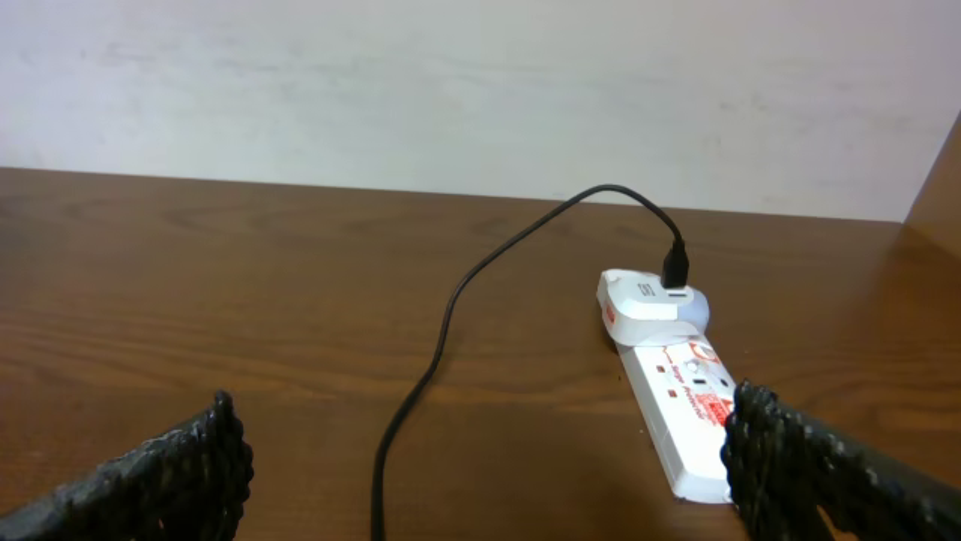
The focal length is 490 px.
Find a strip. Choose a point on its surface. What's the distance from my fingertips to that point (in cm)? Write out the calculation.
Where the fingertips would meet: pixel (474, 447), depth ~ 9.5 cm
Strip: pixel (683, 392), depth ~ 30.1 cm
Forward = object depth - fingertip depth = 30.1 - 9.5 = 20.6 cm
Right of the fingertips ~ 12.9 cm
Down from the fingertips ~ 4.3 cm
Straight-line distance = sqrt(forward**2 + right**2 + down**2) = sqrt(20.6**2 + 12.9**2 + 4.3**2) = 24.7 cm
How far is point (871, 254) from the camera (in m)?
0.53
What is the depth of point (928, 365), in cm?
37.8
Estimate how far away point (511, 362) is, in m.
0.35
